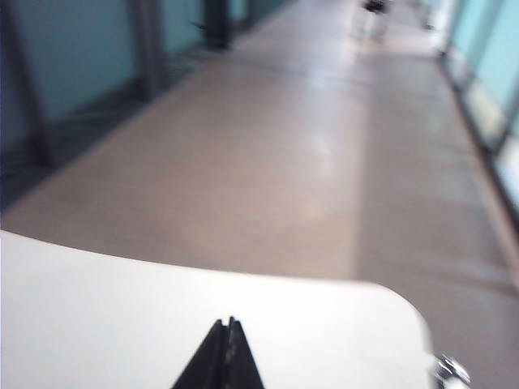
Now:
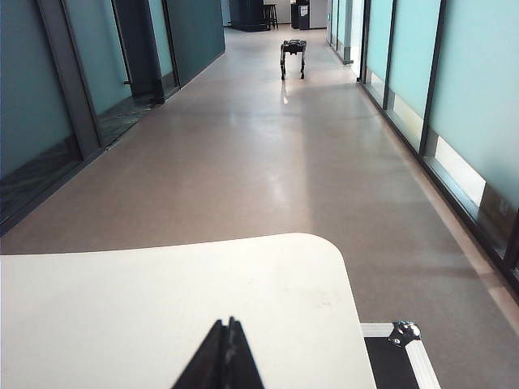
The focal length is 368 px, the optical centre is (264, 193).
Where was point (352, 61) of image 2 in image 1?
[434, 28]
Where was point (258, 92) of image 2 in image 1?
[326, 51]
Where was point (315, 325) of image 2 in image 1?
out of view
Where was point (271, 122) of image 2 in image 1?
[335, 88]
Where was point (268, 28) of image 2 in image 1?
out of view
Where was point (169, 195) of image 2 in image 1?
[223, 151]
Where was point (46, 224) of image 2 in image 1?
[107, 159]
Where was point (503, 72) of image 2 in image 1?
out of view
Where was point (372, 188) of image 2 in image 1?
[429, 180]
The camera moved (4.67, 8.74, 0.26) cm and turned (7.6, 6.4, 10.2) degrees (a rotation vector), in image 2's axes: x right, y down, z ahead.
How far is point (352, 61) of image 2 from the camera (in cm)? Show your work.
Same point in image 1: (434, 28)
Lens distortion: small
Without the rotation = (434, 28) rotated by (-7.6, -6.4, -10.2) degrees = (355, 67)
Disparity in y = 67 - 61 = 6 px, too small to triangulate
Estimated depth ≈ 456.2 cm
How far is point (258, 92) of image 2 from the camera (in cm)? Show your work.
Same point in image 1: (326, 51)
Lens distortion: small
Without the rotation = (326, 51) rotated by (-7.6, -6.4, -10.2) degrees = (262, 101)
Disparity in y = 101 - 92 = 9 px, too small to triangulate
Estimated depth ≈ 381.4 cm
